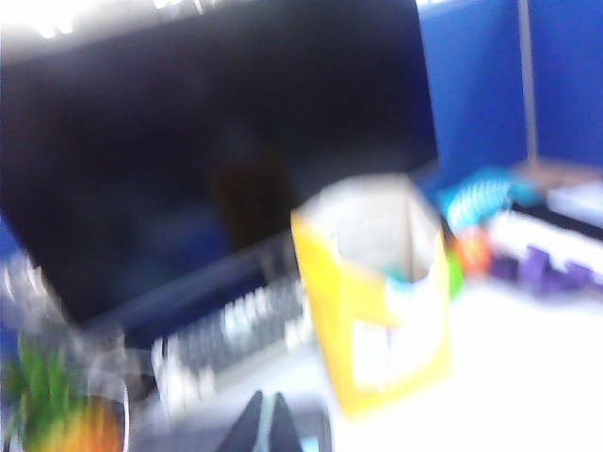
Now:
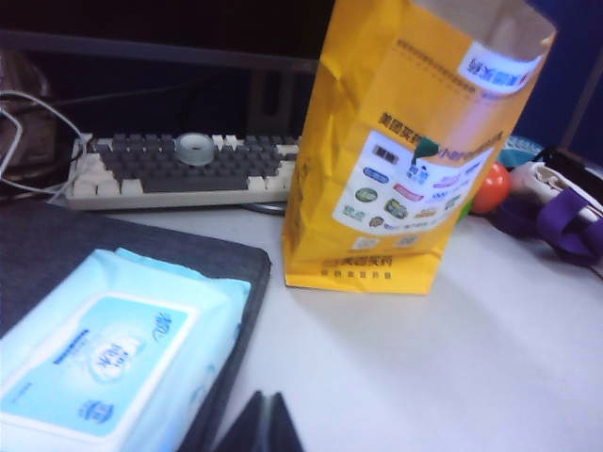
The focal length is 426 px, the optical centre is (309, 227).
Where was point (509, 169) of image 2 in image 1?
[484, 225]
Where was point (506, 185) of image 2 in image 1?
[486, 248]
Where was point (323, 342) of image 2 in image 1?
out of view
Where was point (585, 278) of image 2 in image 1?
[578, 310]
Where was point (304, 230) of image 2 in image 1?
[340, 390]
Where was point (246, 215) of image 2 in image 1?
[295, 363]
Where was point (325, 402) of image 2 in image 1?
out of view
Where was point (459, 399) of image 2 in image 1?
out of view
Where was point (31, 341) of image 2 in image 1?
out of view
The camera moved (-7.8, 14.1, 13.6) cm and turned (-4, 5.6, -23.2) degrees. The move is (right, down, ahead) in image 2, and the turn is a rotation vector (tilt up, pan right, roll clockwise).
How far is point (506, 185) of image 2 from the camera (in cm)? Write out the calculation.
In image 1: (486, 248)
Lens distortion: small
With the camera's turn undone = (486, 248) rotated by (4, -5.6, 23.2) degrees = (423, 276)
Disparity in y = 276 - 185 = 91 px
Pixels from centre = 276 - 227 = 49 px
Depth = (focal length * move down - pixels from centre * move ahead) / disparity = (426 * 14.1 - 49 * 13.6) / 91 = (6006.6 - 666.4) / 91 = 5340.2 / 91 = 58.7 cm
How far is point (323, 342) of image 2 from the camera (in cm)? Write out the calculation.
In image 1: out of view, so can't triangulate
Depth by eye ~ 36.0 cm
